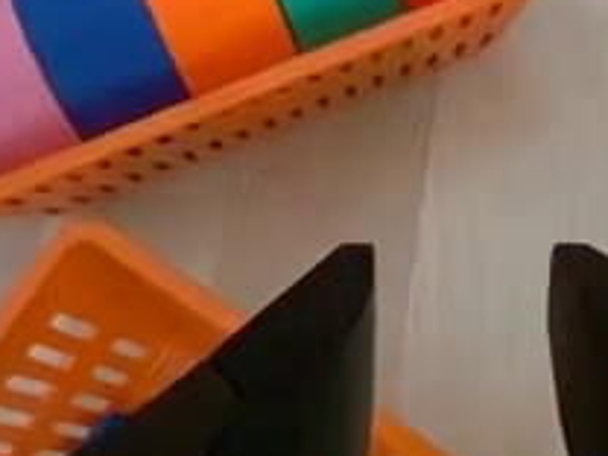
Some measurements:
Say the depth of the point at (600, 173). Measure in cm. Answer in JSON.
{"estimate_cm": 23.2}
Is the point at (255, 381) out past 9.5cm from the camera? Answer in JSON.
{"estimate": false}
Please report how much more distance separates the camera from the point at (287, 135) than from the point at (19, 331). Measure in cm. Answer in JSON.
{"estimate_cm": 5.8}
